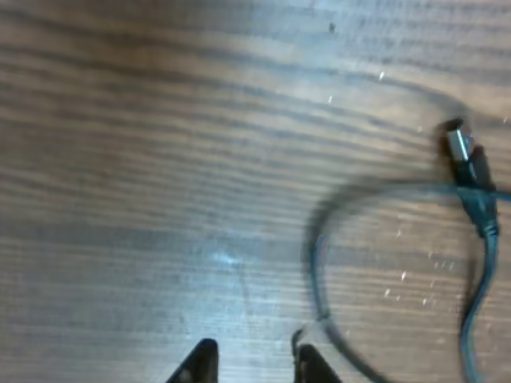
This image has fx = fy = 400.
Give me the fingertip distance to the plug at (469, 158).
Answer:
Roughly 11.8 centimetres.
